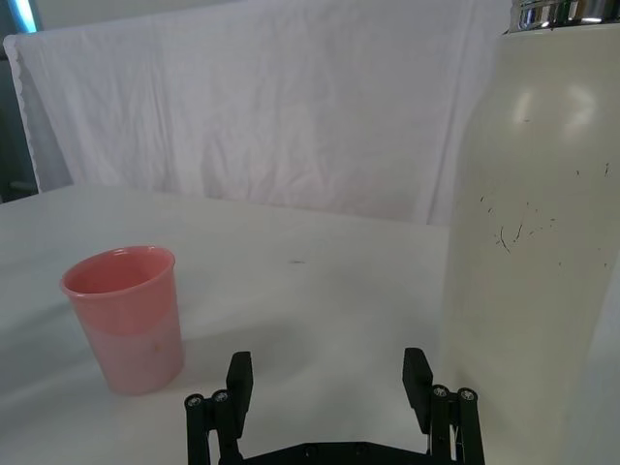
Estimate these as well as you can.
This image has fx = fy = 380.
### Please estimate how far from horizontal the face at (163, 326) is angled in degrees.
84°

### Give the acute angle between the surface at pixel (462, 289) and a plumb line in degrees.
0°

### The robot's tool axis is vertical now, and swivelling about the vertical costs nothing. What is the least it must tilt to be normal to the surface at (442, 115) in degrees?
89°

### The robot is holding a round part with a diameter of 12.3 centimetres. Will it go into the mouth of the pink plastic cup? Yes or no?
no

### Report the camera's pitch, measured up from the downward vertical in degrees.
68°

